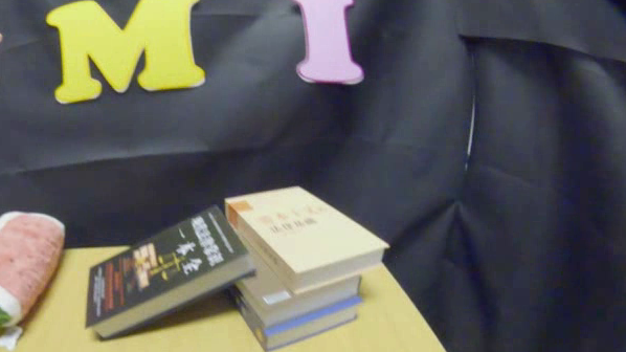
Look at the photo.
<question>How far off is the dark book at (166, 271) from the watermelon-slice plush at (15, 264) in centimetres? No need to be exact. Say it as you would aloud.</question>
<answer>Twenty-seven centimetres</answer>
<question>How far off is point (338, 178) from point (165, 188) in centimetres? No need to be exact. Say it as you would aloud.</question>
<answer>Forty-three centimetres</answer>
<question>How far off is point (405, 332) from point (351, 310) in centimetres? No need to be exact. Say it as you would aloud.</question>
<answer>Ten centimetres</answer>
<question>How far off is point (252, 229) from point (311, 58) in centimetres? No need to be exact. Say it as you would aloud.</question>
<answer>Fifty-one centimetres</answer>
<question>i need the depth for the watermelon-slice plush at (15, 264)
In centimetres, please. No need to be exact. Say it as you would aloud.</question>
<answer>Thirty-six centimetres</answer>
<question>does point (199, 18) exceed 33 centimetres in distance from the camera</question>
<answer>Yes</answer>
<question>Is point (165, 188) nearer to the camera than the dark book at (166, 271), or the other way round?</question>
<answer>The dark book at (166, 271)</answer>
